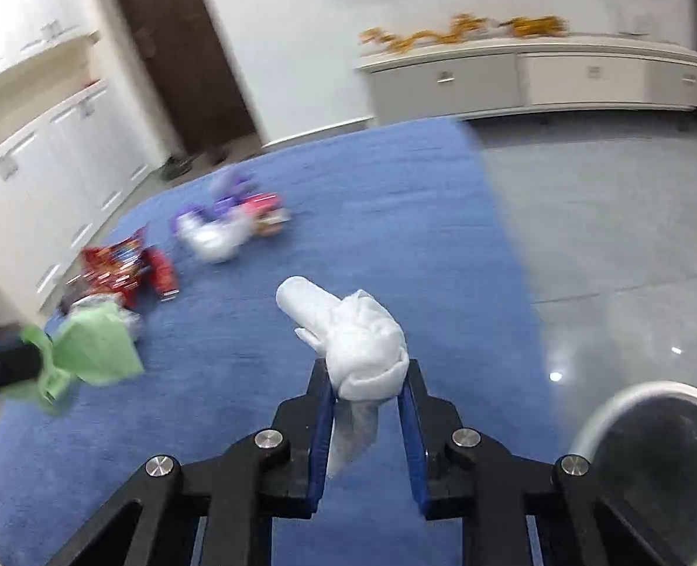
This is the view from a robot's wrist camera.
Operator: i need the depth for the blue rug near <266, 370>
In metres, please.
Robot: 0.221
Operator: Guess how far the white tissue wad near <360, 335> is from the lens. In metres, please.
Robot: 0.112
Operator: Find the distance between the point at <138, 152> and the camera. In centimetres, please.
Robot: 216.9
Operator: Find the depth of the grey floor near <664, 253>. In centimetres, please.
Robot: 68.6
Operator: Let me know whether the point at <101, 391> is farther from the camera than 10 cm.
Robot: Yes.
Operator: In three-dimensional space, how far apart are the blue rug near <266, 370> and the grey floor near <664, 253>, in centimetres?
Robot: 101.7
